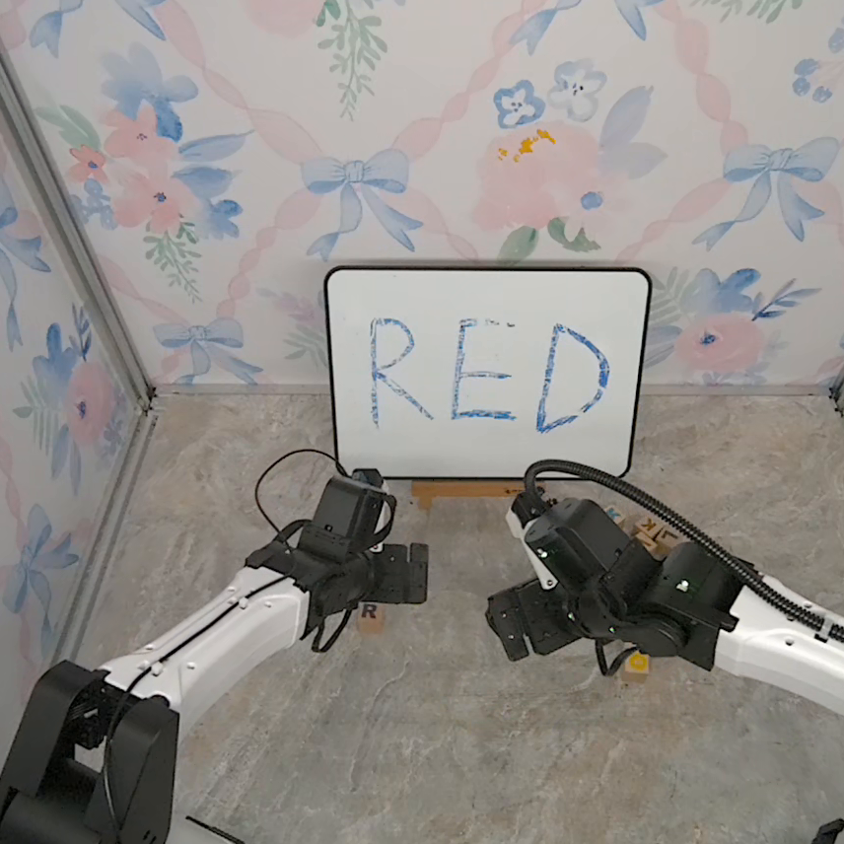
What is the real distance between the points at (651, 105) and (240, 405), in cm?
75.6
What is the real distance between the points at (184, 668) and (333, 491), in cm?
24.3
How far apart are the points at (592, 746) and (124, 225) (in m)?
0.930
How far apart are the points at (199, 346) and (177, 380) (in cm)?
9.1
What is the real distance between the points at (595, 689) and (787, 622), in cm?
45.3
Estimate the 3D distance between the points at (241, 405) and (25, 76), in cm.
52.4
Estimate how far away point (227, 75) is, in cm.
89.0
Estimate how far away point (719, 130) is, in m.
0.936
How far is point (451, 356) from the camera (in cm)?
98.2
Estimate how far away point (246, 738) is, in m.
0.875
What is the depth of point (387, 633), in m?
0.963
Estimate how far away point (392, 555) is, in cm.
80.8
